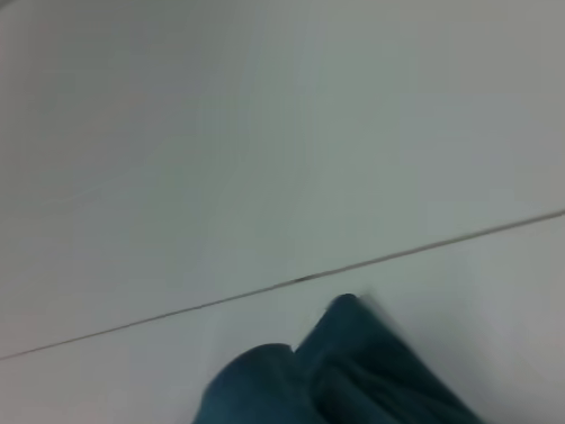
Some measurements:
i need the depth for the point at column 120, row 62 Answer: ~0.75 m
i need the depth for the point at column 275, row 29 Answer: ~0.62 m
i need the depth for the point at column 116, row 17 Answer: ~0.81 m
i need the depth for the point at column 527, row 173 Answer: ~0.41 m
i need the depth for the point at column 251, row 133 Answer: ~0.57 m
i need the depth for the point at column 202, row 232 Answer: ~0.54 m
